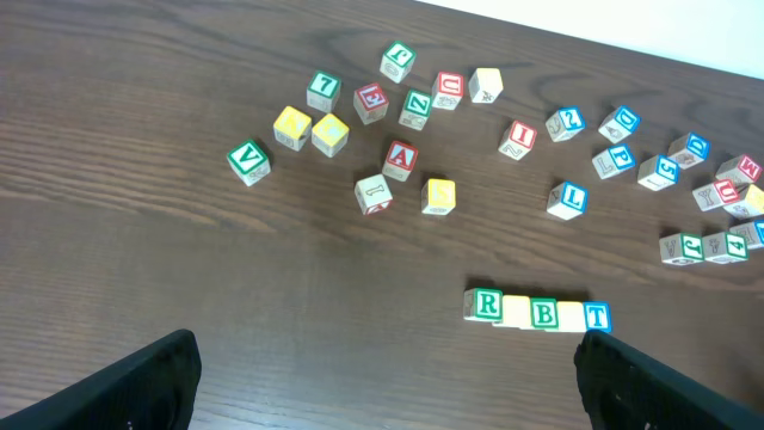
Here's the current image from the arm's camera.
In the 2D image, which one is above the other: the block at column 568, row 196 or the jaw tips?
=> the block at column 568, row 196
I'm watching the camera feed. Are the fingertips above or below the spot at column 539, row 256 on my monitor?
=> below
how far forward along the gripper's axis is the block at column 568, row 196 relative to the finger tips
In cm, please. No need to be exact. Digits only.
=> 33
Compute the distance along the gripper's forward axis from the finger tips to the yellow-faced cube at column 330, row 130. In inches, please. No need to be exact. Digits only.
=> 13
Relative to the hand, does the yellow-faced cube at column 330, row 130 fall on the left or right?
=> left
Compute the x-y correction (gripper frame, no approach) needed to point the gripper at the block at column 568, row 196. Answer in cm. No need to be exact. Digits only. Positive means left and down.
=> -21, 10
